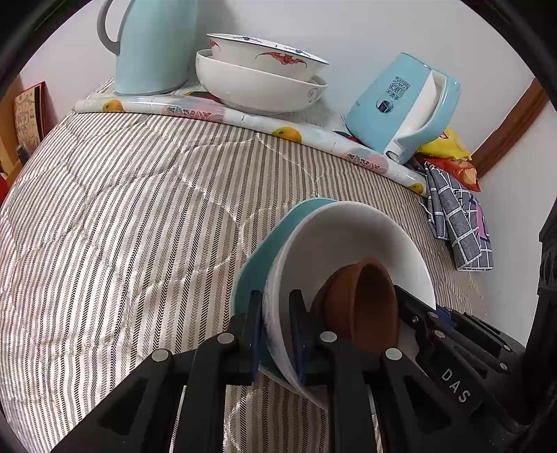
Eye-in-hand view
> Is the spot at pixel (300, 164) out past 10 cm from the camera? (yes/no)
yes
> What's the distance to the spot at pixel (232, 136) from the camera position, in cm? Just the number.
23.0
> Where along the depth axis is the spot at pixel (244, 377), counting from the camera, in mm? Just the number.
64
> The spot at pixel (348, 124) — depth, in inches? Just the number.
13.0
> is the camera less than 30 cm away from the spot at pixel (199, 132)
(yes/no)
yes
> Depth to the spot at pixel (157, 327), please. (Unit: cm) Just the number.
12.4
